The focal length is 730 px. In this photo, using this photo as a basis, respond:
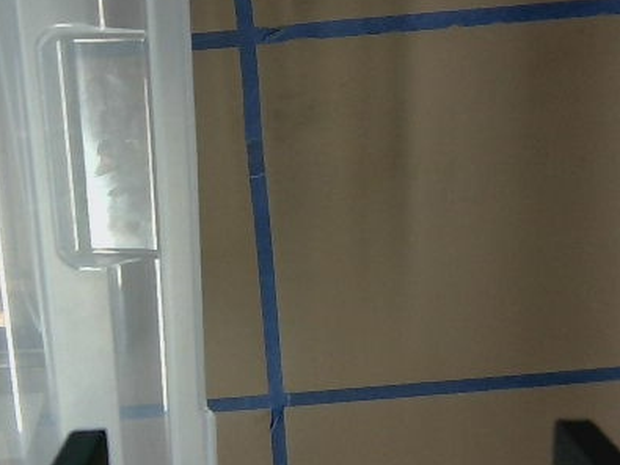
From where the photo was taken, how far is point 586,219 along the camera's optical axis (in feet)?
1.530

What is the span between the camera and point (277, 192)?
447 millimetres

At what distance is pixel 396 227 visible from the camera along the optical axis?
46.0 centimetres

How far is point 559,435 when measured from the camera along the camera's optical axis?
0.148m

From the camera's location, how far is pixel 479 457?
517 mm

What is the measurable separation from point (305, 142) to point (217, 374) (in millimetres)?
165

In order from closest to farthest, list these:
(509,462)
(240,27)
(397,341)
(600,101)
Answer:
(240,27), (600,101), (397,341), (509,462)

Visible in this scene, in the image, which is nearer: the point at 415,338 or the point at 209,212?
the point at 209,212

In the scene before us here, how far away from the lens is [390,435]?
0.507 metres

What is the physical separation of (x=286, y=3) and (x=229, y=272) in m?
0.168

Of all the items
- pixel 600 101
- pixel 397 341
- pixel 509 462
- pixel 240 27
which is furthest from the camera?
pixel 509 462

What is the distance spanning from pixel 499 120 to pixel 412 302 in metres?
0.127

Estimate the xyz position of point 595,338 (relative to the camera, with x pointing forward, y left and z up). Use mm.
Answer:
(493, -186, -69)

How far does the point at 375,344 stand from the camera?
485mm

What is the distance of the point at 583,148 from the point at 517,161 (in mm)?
41

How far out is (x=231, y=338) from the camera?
0.476 m

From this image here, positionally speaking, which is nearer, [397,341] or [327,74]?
[327,74]

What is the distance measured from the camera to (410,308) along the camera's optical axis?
1.569 ft

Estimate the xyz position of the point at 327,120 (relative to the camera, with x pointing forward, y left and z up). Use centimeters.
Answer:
(43.5, -1.0, 6.7)

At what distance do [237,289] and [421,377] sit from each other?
0.136 meters

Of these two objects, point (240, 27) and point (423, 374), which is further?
point (423, 374)

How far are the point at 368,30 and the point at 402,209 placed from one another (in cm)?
11.2

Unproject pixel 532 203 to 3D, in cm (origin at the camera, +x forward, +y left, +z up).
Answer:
(46.1, -13.8, 1.8)
